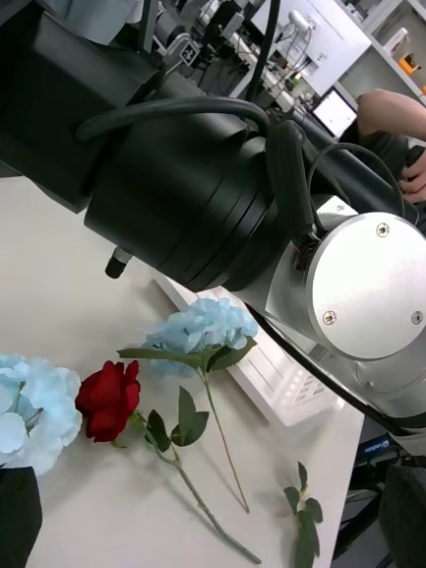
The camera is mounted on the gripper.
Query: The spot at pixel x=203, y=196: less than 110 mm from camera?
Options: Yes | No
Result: No
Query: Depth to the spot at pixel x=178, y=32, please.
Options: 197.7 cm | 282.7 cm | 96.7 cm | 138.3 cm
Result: 197.7 cm
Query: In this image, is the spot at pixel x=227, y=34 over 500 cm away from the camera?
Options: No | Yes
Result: No
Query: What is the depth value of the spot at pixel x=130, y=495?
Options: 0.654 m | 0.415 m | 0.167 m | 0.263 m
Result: 0.415 m
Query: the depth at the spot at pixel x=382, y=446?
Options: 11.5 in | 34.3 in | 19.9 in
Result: 34.3 in
